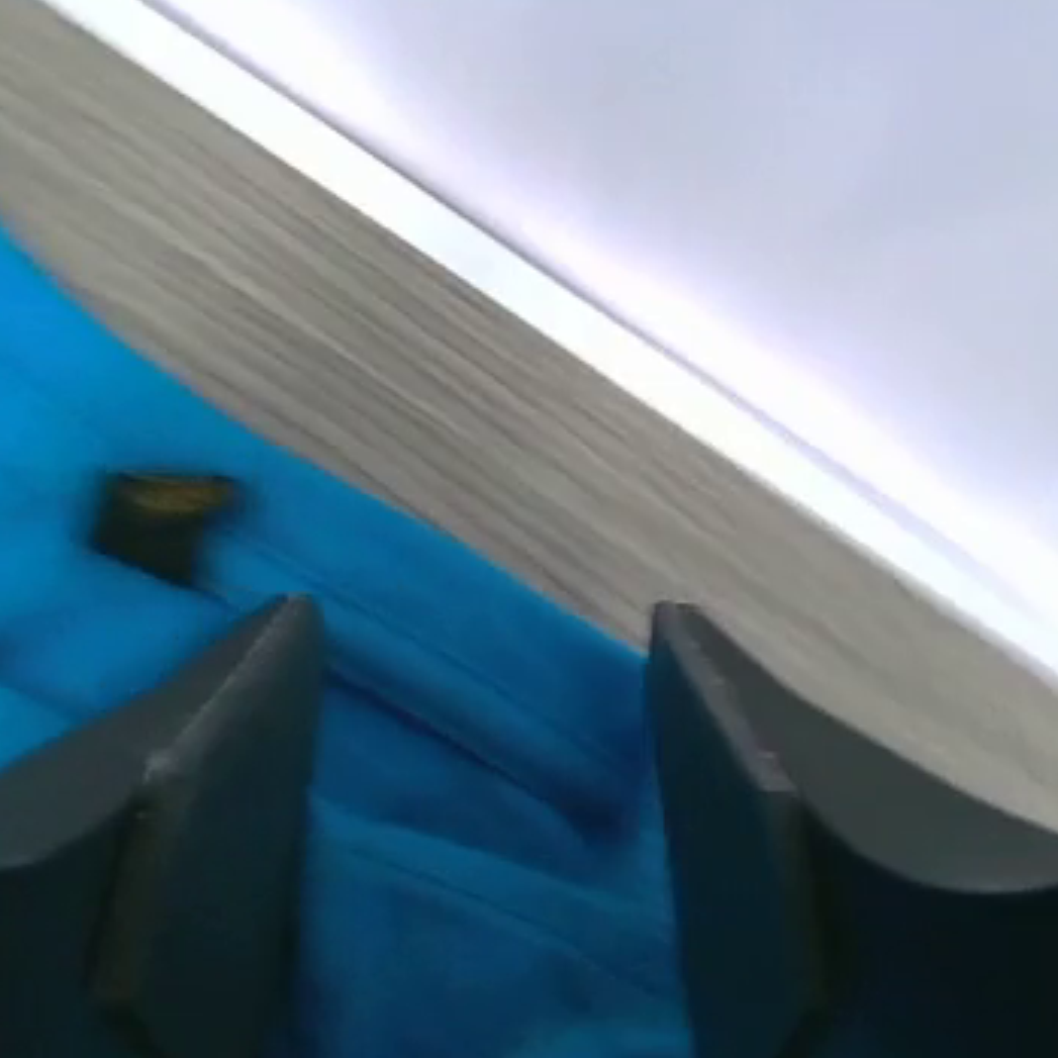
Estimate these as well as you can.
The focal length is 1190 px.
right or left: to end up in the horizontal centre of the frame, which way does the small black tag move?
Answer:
right
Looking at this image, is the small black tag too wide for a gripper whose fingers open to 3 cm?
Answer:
No.
